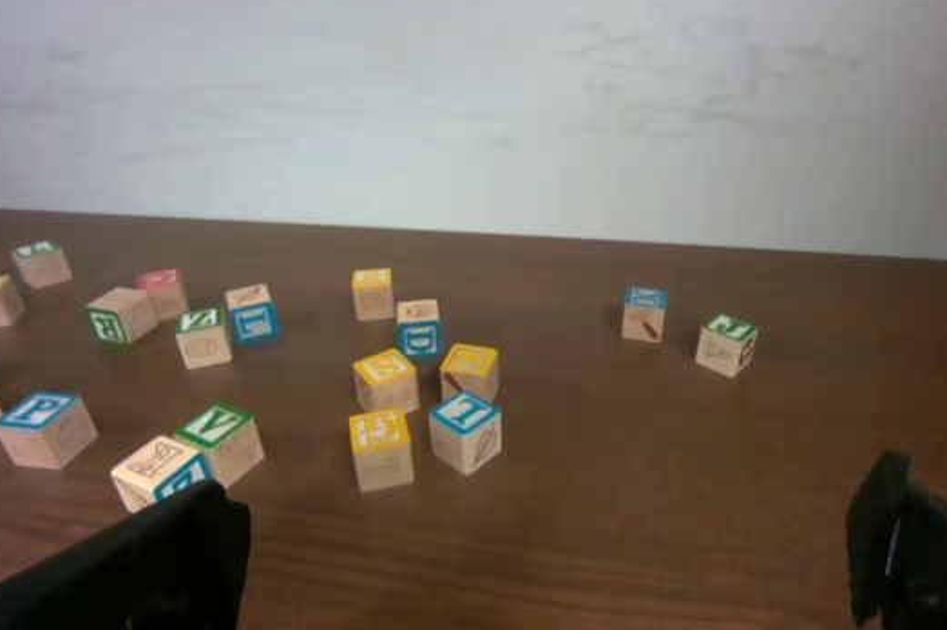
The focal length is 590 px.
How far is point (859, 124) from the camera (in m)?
0.545
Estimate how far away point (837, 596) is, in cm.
26.9
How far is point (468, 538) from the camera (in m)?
0.295
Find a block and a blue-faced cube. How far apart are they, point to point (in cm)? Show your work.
Block: at (46, 429), depth ≈ 32.2 cm
Blue-faced cube: at (247, 301), depth ≈ 44.0 cm
Gap across the image ≈ 9.2 cm
Depth gap = 44.0 - 32.2 = 11.8 cm
Distance = √(gap across the image² + depth gap²) = √(9.2² + 11.8²) = 15.0 cm
